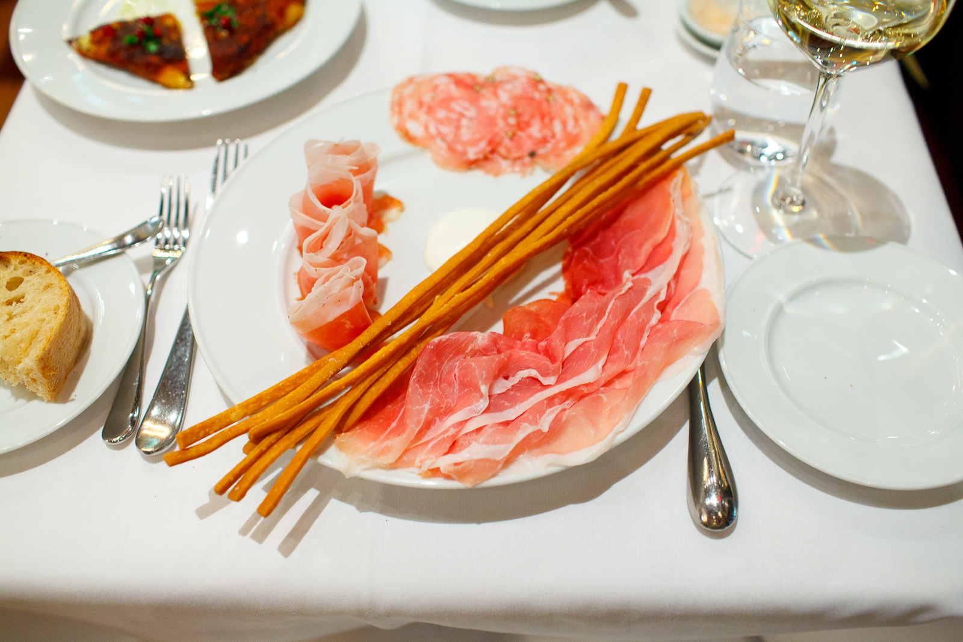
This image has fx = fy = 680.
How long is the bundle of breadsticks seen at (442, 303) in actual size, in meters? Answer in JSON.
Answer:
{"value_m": 0.338}
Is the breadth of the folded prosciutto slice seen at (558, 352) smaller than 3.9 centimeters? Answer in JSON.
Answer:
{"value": false}
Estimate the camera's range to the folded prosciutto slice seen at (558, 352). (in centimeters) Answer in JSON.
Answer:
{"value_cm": 36.8}
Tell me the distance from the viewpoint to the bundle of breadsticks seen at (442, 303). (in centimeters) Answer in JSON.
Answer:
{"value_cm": 37.5}
